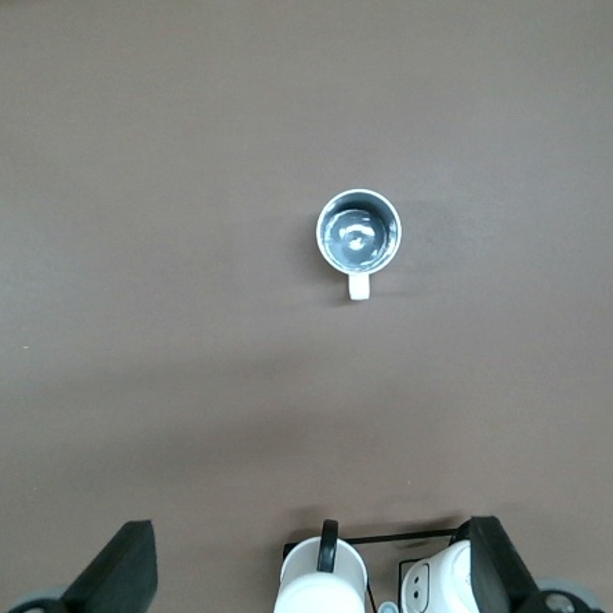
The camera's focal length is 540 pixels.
<question>Would you say the cup seen at (319, 606) is less than 20 cm from the gripper's fingertips? (Y/N)</question>
<answer>N.</answer>
